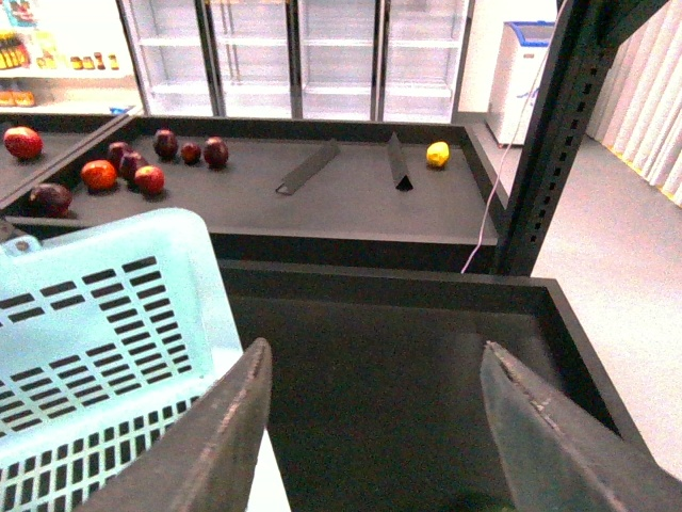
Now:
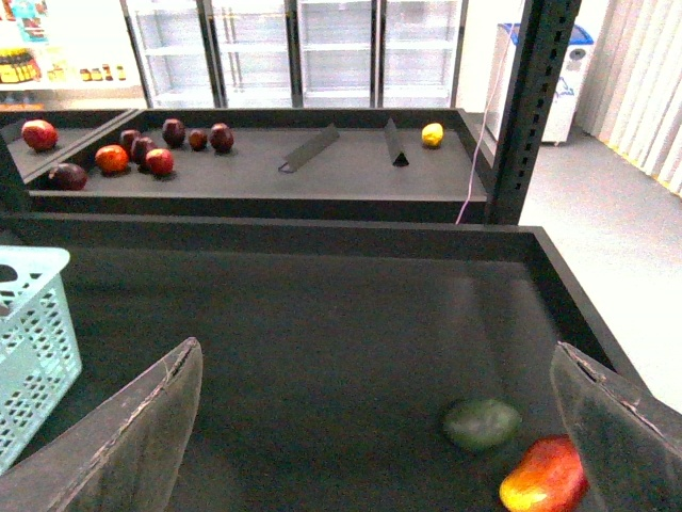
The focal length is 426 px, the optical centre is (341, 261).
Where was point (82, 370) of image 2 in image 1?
hidden
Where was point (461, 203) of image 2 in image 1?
[471, 247]
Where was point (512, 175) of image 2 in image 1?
[527, 225]
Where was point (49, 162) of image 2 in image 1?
[32, 180]
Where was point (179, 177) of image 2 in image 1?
[170, 197]
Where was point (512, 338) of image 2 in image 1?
hidden
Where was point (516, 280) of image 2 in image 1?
[526, 337]
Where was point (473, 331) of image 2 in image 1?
[482, 403]
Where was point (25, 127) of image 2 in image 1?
[7, 134]
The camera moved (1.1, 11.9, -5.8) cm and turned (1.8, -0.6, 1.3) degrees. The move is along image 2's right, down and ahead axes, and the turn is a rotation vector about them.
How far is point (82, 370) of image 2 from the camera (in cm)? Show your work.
Same point in image 1: hidden, so can't triangulate
Depth by eye ~ 61.8 cm
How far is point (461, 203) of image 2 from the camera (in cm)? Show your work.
Same point in image 1: (471, 247)
Lens distortion: small
Without the rotation = (471, 247) rotated by (-1.8, 0.6, -1.3) degrees = (476, 257)
Parallax in y = 257 - 203 = 54 px
Pixels from centre = 257 - 261 = -4 px
Depth = (focal length * move down - pixels from centre * move ahead) / parallax = (426 * 11.9 - (-4) * (-5.8)) / 54 = (5069.4 - 23.2) / 54 = 5046.2 / 54 = 93.4 cm
